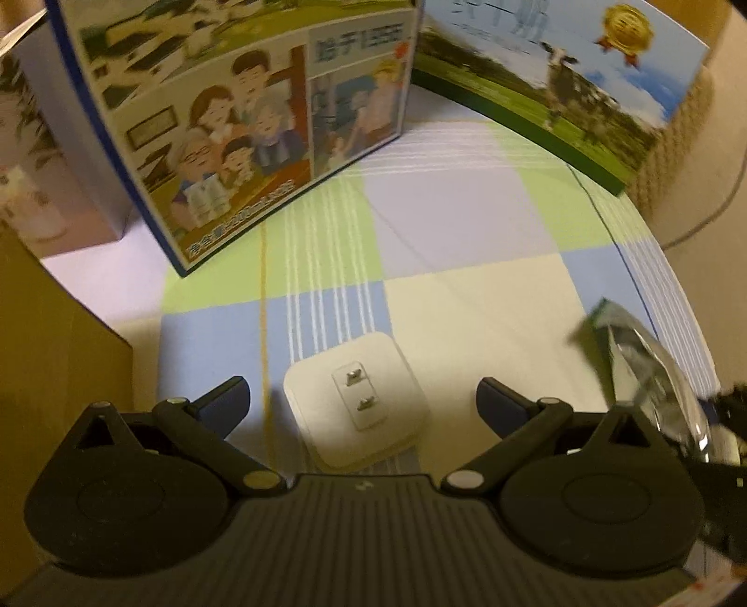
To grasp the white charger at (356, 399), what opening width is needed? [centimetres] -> 6.0cm
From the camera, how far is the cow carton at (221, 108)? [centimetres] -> 14.8cm
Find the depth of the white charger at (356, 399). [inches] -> 6.0in
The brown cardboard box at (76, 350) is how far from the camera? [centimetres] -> 12.2cm
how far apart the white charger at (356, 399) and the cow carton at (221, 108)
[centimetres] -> 15.8cm
